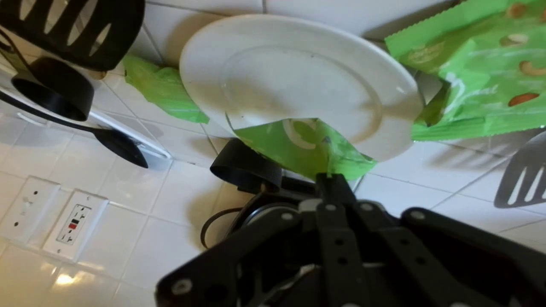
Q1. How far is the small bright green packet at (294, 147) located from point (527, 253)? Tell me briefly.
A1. Straight line: 0.111 metres.

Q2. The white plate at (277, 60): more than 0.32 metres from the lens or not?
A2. no

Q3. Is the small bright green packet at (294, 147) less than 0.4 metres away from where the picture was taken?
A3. yes

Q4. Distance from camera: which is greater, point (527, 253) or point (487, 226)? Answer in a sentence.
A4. The farther one is point (487, 226).

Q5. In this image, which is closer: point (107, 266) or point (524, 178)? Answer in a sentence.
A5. That would be point (524, 178).

